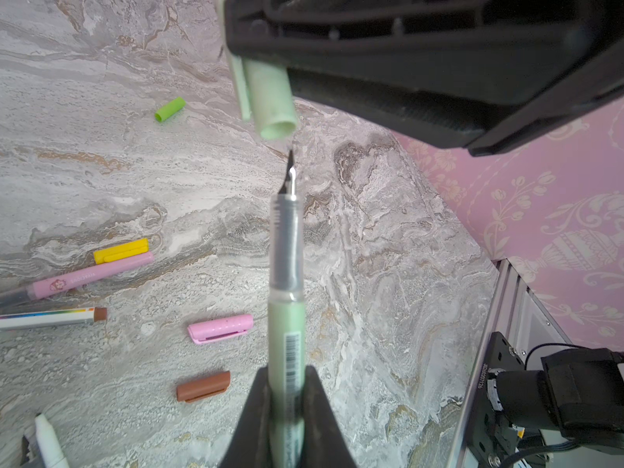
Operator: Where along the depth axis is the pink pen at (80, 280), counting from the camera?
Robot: 0.189 meters.
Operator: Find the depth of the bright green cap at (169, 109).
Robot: 0.294 meters.
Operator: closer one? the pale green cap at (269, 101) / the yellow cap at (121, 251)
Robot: The pale green cap.
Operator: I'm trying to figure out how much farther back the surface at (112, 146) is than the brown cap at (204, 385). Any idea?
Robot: 0.042 meters.
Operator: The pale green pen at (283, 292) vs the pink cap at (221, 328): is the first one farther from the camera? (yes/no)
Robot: No.
